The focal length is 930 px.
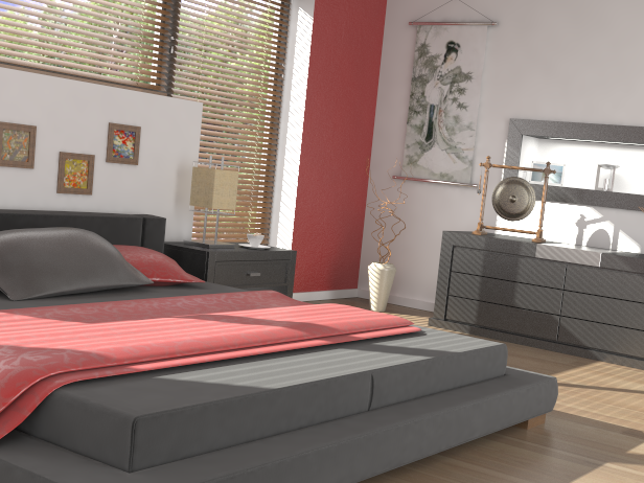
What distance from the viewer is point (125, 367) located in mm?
2485

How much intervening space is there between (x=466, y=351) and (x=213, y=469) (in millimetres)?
1379

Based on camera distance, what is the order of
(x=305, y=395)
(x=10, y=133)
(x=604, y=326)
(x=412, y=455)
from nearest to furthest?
(x=305, y=395) < (x=412, y=455) < (x=10, y=133) < (x=604, y=326)

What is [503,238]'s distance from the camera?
5530 mm

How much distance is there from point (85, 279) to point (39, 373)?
1466mm

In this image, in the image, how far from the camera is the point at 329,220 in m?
6.49

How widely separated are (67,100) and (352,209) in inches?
101

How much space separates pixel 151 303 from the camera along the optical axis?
136 inches

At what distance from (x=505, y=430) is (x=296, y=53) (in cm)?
347

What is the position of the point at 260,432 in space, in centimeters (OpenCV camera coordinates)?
(-16, 50, 243)

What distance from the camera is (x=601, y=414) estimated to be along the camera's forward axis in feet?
12.5

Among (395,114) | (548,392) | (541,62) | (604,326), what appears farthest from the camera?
(395,114)

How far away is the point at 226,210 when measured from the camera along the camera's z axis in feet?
19.4

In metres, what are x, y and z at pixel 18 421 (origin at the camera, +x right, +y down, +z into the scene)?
(-0.70, 0.42, 2.21)

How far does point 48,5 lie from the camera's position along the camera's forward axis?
15.9ft

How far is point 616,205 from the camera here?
5610 millimetres

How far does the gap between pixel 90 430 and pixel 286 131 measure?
4222mm

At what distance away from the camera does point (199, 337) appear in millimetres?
2825

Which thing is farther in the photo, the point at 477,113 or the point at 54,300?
the point at 477,113

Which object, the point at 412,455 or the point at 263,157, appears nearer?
the point at 412,455

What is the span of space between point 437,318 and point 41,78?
2702 millimetres

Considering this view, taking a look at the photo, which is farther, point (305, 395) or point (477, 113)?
point (477, 113)

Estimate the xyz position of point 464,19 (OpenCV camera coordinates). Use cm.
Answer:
(97, -151, 630)
